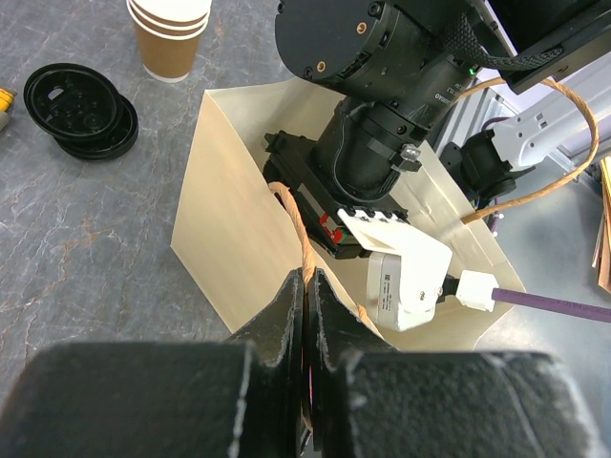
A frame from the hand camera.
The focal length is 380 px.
Of pixel (57, 254) and pixel (411, 244), the camera is closer to pixel (411, 244).
Of pixel (369, 139) and the worktop near (77, 239), the camera is closer to pixel (369, 139).
Of pixel (234, 289) and pixel (86, 254), the camera is closer to pixel (234, 289).
Of pixel (477, 233) and pixel (434, 273), the camera is closer to pixel (434, 273).
The estimated distance from pixel (477, 233) to the worktop near (77, 239) is 15.5 inches.
